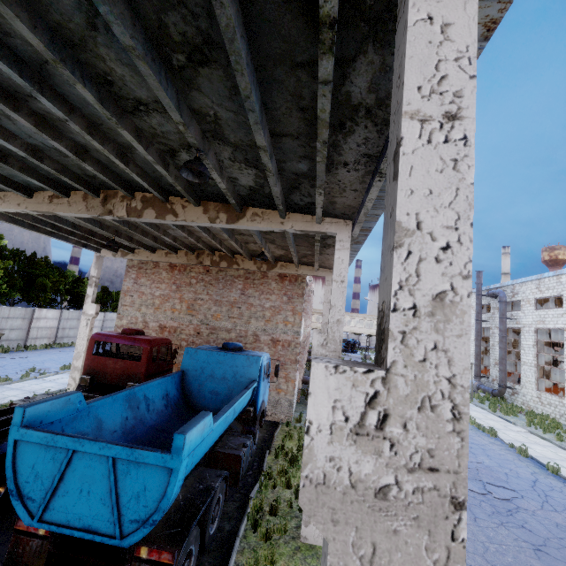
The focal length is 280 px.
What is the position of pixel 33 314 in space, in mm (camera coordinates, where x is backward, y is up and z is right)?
(-25938, -2877, -22898)

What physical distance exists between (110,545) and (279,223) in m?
7.18

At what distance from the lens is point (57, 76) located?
4371 mm

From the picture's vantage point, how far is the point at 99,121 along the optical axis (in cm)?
536

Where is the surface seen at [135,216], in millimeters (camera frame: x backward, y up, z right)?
(-8383, 1978, -4362)

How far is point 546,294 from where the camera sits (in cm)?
2311

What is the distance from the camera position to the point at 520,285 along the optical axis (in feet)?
86.1

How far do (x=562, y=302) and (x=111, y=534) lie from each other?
4529cm

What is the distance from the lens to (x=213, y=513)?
246 inches

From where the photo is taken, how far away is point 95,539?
4.05 m

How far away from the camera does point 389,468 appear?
1340 mm

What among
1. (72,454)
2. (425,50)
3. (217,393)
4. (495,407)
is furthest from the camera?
(495,407)

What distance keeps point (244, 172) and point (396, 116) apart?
16.3ft

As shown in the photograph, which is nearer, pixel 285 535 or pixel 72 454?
pixel 72 454

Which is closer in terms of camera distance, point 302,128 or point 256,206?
point 302,128

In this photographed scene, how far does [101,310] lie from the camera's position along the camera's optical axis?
4178 centimetres

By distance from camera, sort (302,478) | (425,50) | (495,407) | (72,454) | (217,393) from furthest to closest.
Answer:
(495,407), (217,393), (72,454), (425,50), (302,478)

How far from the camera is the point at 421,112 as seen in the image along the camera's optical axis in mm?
1582

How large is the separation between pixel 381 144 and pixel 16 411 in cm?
716

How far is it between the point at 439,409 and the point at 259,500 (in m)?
8.78

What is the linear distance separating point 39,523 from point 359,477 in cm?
551

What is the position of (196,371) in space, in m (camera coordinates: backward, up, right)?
(-9.95, -3.13, -3.03)

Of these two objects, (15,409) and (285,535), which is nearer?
(15,409)
